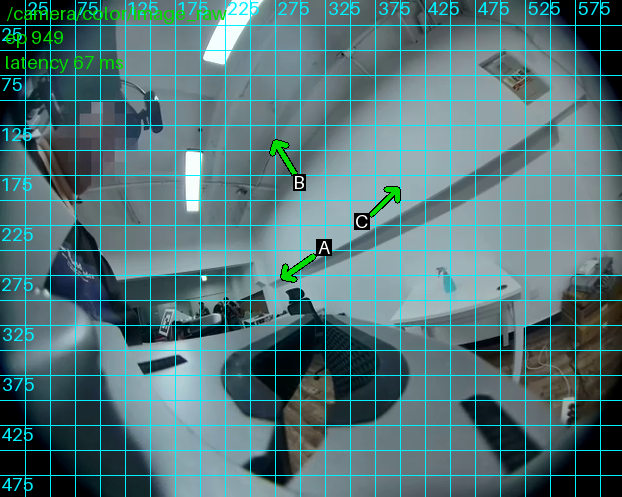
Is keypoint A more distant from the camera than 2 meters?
yes

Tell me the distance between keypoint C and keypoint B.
1.64 meters

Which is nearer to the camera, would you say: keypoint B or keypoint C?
keypoint C

